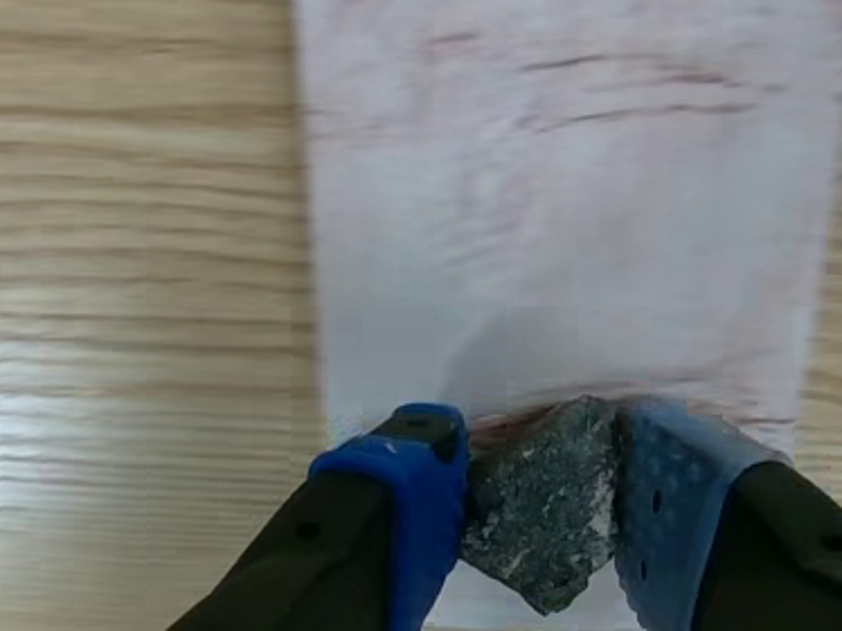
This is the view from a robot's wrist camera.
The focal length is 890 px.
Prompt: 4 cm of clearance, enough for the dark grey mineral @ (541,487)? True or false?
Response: True

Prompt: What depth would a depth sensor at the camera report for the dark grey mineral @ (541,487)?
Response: About 12.7 cm

